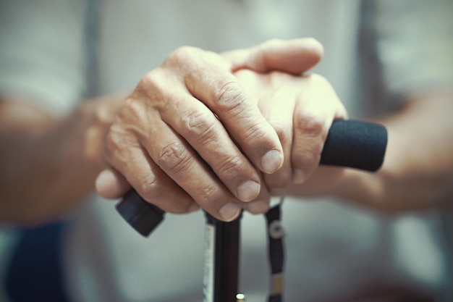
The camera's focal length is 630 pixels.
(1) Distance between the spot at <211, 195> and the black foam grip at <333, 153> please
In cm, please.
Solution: 6.5 centimetres
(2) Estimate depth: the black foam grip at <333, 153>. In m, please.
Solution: Looks like 0.313 metres.
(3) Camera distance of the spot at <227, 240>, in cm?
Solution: I'd say 32.4 centimetres.
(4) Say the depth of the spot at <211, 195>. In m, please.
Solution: Looks like 0.305 metres.
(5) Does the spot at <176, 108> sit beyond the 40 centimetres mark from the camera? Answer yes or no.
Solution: no
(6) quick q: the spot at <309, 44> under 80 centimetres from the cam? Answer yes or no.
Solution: yes
